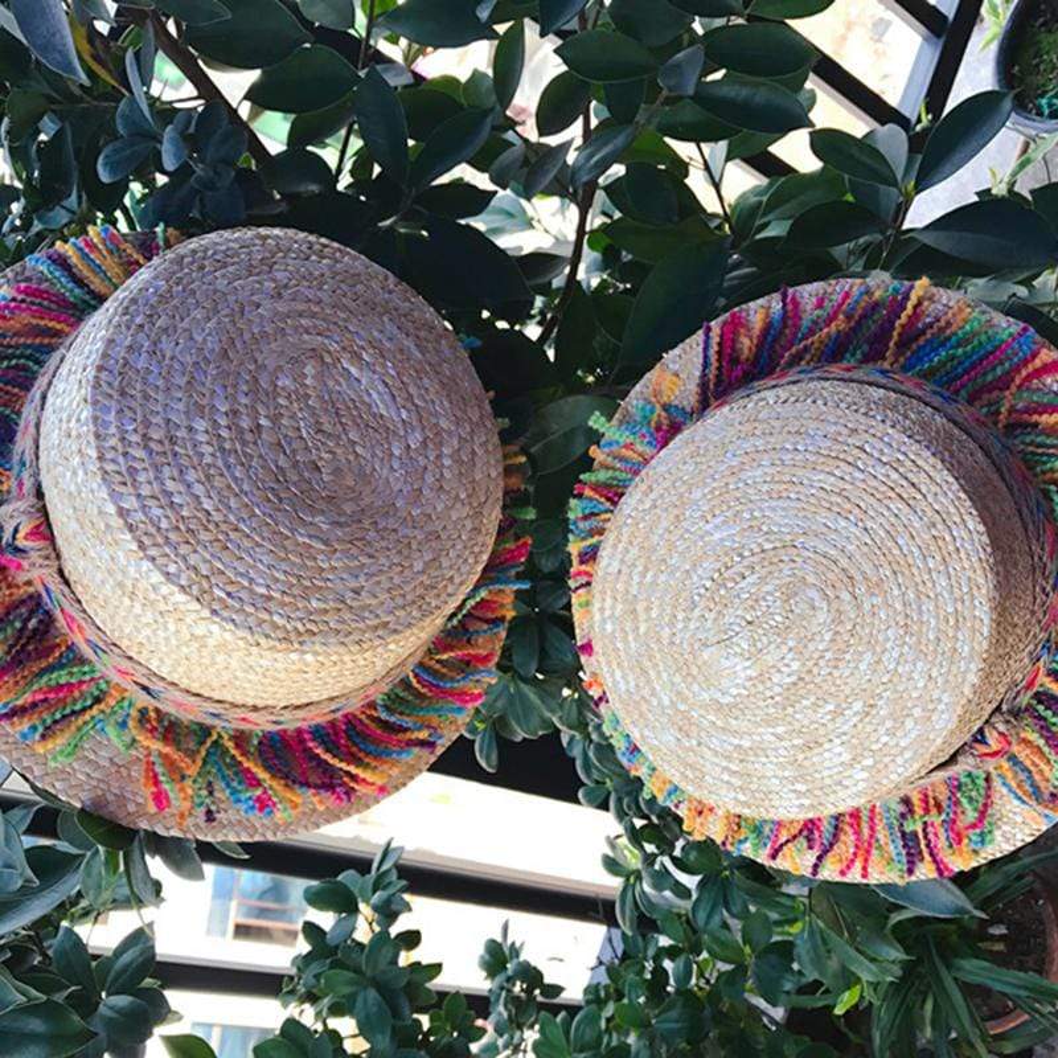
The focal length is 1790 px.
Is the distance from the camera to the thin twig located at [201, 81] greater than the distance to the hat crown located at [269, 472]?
Yes.

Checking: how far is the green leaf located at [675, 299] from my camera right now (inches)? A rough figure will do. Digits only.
32

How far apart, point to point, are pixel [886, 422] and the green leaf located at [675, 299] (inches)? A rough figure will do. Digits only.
6

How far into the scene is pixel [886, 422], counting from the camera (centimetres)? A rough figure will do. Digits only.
71

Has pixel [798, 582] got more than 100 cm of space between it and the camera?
No.

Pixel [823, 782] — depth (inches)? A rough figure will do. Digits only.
28

